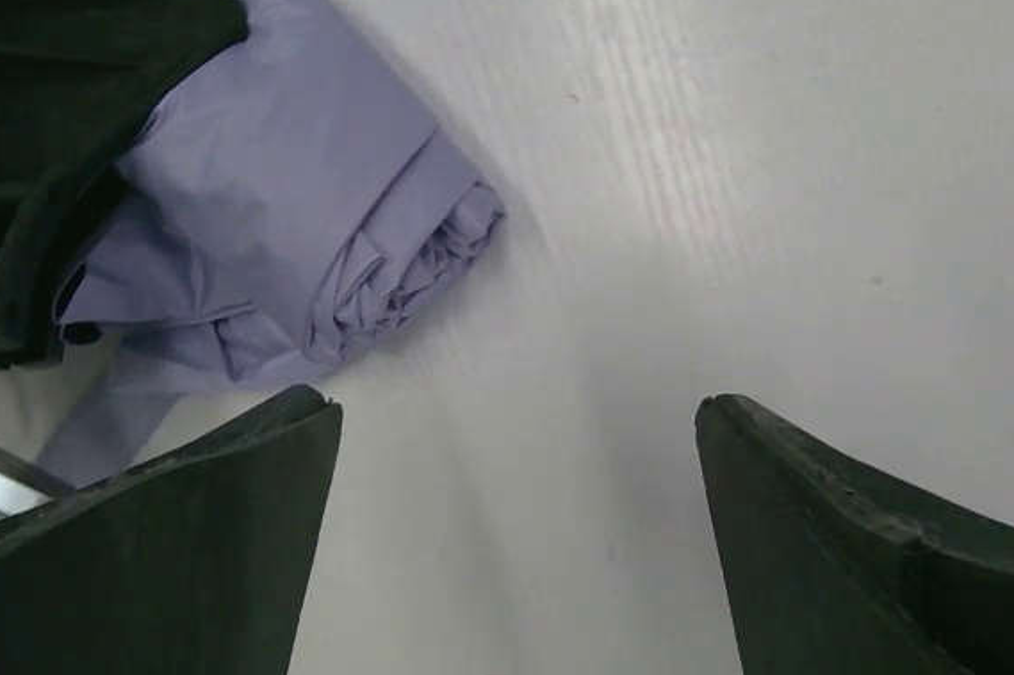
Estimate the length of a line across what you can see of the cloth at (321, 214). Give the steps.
Physical size ≈ 10.8 cm
Opposite edges: (139, 195), (493, 233)
Size in pixels = √((493 − 139)² + (233 − 195)²) = 356 px
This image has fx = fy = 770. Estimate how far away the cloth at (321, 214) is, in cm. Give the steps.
Depth = focal length × physical size / size in pixels = 770 × 10.8 / 356 = 23.4 cm
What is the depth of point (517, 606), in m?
0.273
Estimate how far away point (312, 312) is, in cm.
22.9
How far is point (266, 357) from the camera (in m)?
0.270
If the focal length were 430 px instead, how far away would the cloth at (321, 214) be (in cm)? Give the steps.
Depth = focal length × physical size / size in pixels = 430 × 10.8 / 356 = 13.0 cm
